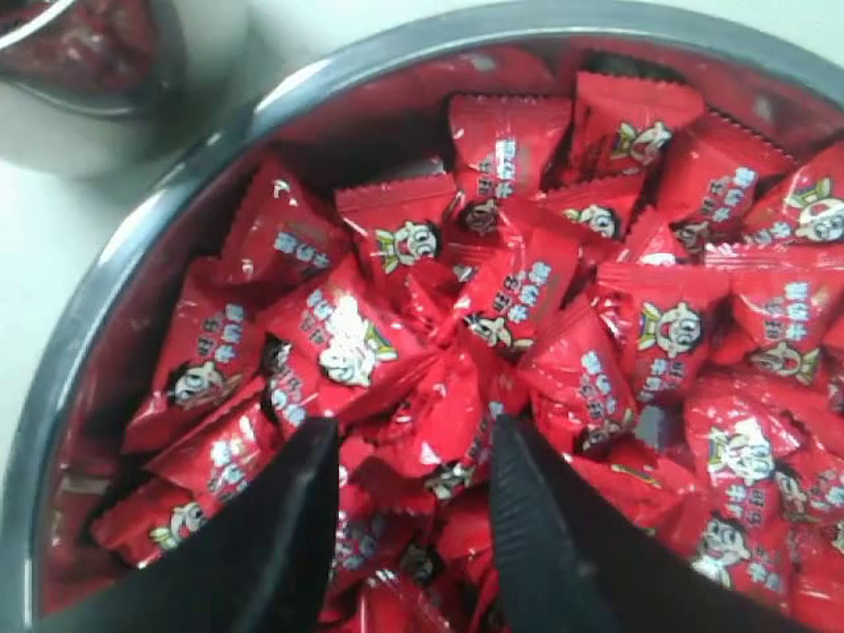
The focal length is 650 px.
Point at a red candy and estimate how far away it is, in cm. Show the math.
Position in the image: (209, 356)
Edge pixels: (163, 353), (240, 383)
Size in pixels = sqrt((240 - 163)**2 + (383 - 353)**2) = 83 px
Actual size ~ 1.8 cm
Distance from the camera = focal length * actual size / size in pixels = 650 * 1.8 / 83 = 14.1 cm
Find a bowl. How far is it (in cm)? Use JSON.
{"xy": [361, 112], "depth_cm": 14.6}
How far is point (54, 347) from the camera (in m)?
0.13
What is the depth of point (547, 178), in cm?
15.8
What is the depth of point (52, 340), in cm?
13.1
